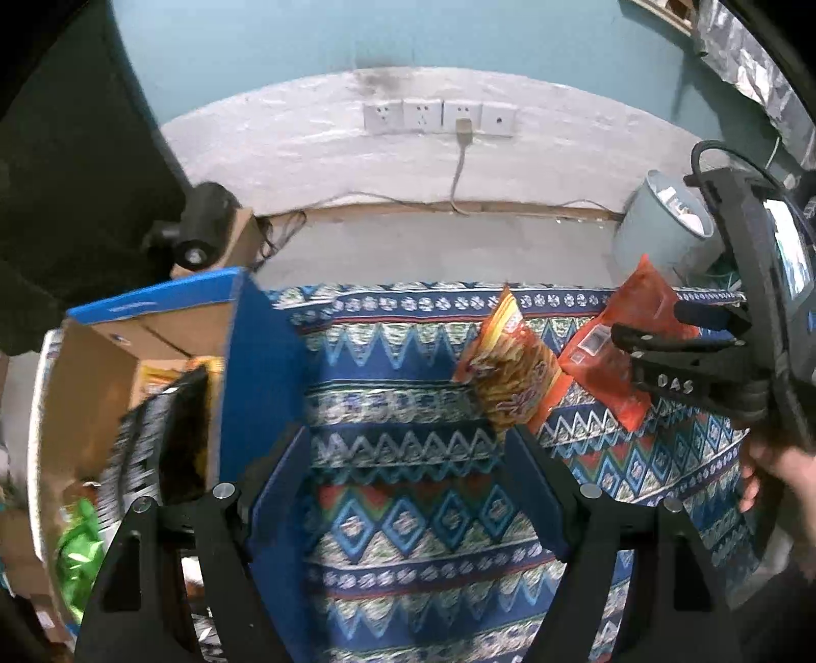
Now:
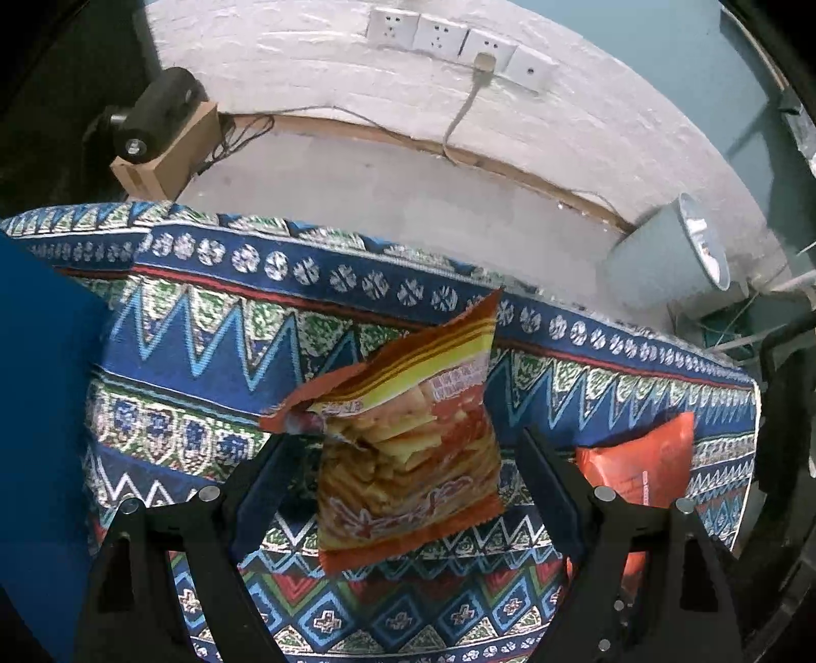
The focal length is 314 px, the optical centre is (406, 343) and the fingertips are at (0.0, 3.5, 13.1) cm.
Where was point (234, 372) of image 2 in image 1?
[419, 361]
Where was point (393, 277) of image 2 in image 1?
[484, 297]
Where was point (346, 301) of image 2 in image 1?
[466, 313]
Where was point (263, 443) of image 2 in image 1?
[442, 394]
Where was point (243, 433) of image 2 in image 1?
[430, 392]
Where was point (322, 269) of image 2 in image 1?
[450, 301]
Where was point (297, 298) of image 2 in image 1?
[442, 317]
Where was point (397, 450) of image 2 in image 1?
[510, 356]
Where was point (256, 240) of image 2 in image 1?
[411, 294]
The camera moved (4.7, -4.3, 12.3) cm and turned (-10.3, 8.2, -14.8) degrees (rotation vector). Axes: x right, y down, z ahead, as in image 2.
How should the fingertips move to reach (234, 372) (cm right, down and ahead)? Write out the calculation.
Match in image 1: (419, 361)
Lens distortion: too large to triangulate
Depth by eye ≈ 11.2 cm
Right of the camera ≈ -6.9 cm
Down from the camera ≈ 1.1 cm
From the fingertips = (right, down, depth) - fingertips = (-6.9, 1.1, 11.2) - (0.0, 3.5, 13.1) = (-6.9, -2.4, -1.9) cm
Between the fingers? no
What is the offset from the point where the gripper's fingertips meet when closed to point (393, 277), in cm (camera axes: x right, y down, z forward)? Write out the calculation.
Match in image 1: (484, 297)
Lens distortion: too large to triangulate
Depth by eye ≈ 12.6 cm
Right of the camera = (x - centre x) · depth / focal length = (393 - 406) · 12.6 / 314 = -0.5 cm
Down from the camera = (y - centre y) · depth / focal length = (277 - 343) · 12.6 / 314 = -2.6 cm
From the fingertips = (right, down, depth) - fingertips = (-0.5, -2.6, 12.6) - (0.0, 3.5, 13.1) = (-0.5, -6.1, -0.5) cm
Between the fingers? no
